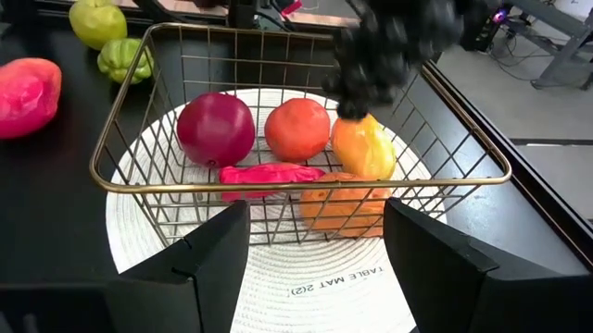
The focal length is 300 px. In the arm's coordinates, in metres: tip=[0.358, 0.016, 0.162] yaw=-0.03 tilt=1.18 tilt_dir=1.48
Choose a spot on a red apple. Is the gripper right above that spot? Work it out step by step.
Red apple: at (30, 74)
Spot straight below the gripper: below the picture
Offset right in the picture ≈ -0.288 m
Offset up in the picture ≈ 0.238 m
Picture right, in the arm's axes = (cos(yaw), sin(yaw)) = (cos(-0.03), sin(-0.03)) = (1.000, -0.030)
Picture up, in the arm's axes = (-sin(yaw), cos(yaw)) = (0.030, 1.000)
Move = offset right × picture right + offset up × picture up = -0.288 × (1.000, -0.030) + 0.238 × (0.030, 1.000) = (-0.281, 0.247) m
New position = tip + move = (0.358, 0.016) + (-0.281, 0.247) = (0.077, 0.263) m
Length of the move = √((-0.281)² + 0.247²) = 0.374 m
Lined up (within 0.02 m)? 0.374 ≥ 0.02, so no
